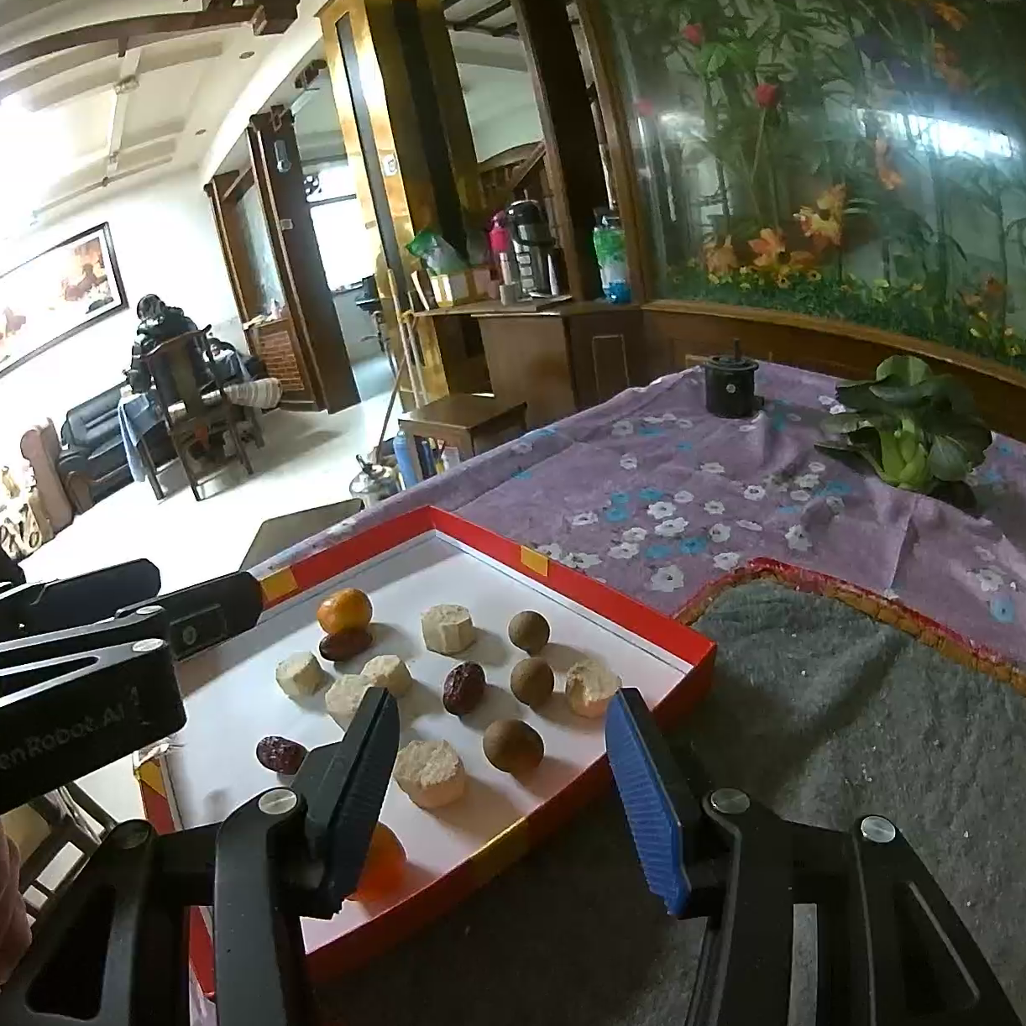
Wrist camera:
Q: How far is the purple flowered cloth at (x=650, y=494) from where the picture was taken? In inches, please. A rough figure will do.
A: 16 in
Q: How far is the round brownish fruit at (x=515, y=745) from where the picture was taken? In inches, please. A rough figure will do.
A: 8 in
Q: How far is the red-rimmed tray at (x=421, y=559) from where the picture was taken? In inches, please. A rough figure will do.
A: 15 in
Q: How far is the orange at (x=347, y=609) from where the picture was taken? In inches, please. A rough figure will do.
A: 12 in
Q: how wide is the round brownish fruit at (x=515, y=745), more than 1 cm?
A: yep
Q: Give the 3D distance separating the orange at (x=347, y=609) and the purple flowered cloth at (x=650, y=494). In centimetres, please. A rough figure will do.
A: 26 cm
